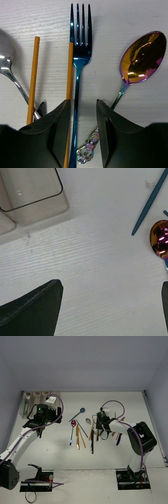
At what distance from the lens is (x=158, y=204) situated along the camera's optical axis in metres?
0.338

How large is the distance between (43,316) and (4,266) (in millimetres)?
236

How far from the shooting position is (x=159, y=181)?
340 mm

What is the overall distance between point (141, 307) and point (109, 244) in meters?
0.099

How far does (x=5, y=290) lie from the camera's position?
33.4cm

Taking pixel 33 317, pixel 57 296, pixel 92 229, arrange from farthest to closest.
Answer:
pixel 92 229 > pixel 57 296 > pixel 33 317

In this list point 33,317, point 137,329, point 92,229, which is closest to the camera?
point 33,317

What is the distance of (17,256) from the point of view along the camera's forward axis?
341 millimetres

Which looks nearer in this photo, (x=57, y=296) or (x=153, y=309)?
(x=57, y=296)

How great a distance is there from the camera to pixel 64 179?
356 mm

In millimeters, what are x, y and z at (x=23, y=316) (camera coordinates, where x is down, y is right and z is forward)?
(26, -24, 98)

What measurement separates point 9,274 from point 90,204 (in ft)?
0.492

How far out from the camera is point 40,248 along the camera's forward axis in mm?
340

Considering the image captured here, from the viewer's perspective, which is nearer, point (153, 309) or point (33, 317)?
point (33, 317)

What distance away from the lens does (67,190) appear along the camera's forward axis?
1.158 feet

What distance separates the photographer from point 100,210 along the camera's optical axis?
0.343 metres

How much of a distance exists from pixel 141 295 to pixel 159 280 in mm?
34

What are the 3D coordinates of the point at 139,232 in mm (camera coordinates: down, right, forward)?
(-29, 81, 333)

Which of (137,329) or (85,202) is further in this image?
(85,202)

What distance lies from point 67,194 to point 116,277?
0.140 meters

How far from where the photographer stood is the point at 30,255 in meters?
0.340

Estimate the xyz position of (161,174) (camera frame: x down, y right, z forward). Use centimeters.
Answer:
(-11.9, 11.8, 34.6)

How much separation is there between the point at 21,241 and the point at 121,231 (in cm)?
14.0
